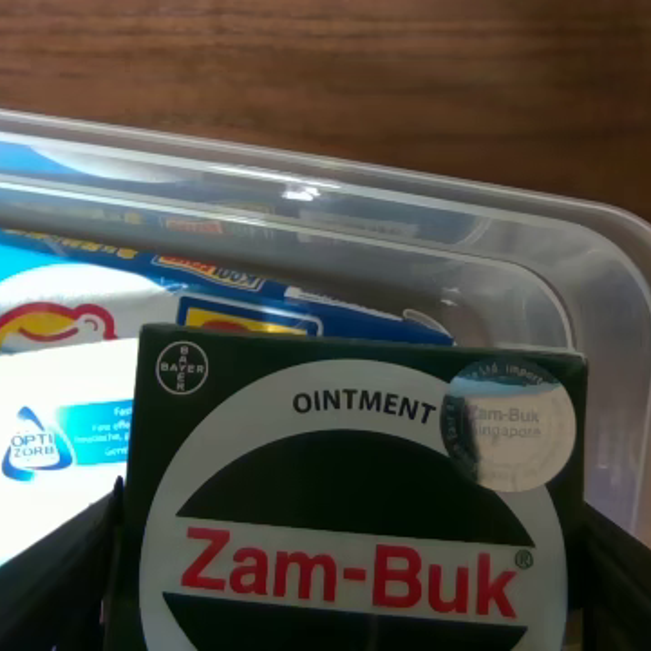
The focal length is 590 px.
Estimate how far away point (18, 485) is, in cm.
14.3
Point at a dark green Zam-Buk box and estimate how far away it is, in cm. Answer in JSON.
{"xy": [355, 485], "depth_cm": 7.6}
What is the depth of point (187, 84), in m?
0.196
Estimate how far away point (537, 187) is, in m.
0.192
